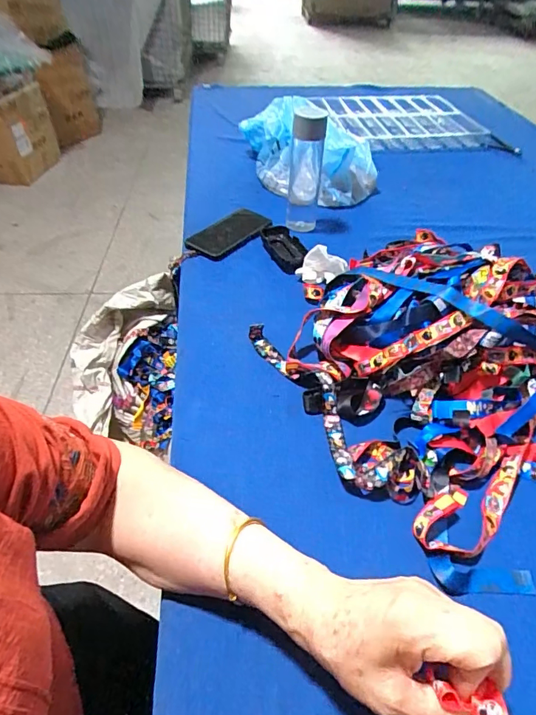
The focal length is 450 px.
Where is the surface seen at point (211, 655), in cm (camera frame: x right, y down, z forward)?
(-4.5, 23.8, 35.7)

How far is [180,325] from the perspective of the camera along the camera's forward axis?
676 millimetres

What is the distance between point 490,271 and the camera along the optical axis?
22.18 inches

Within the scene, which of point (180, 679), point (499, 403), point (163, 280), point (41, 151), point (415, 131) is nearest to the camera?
point (180, 679)

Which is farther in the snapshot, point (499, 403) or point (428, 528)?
point (499, 403)

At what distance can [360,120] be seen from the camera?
4.130 ft

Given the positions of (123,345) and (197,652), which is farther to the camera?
(123,345)

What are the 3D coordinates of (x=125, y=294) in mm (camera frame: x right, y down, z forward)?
(-370, -164, 1161)

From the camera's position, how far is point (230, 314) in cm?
67.5

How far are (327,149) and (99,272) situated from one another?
138.1 centimetres

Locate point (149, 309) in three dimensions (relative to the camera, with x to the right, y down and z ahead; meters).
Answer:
(-0.315, -0.127, 1.189)

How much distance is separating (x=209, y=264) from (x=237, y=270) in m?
0.049

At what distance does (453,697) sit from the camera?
27.2cm

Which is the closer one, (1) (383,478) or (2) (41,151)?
(1) (383,478)

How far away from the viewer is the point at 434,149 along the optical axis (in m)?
1.187

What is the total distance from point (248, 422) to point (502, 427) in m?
0.283

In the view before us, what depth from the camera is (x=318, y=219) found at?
2.888 ft

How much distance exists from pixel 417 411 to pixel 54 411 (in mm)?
1068

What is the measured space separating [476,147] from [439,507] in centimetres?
111.7

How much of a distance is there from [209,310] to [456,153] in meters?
0.916

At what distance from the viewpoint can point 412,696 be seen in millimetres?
276

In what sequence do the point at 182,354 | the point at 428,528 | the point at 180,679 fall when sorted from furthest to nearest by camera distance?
the point at 182,354 > the point at 428,528 > the point at 180,679

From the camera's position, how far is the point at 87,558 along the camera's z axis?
612 mm
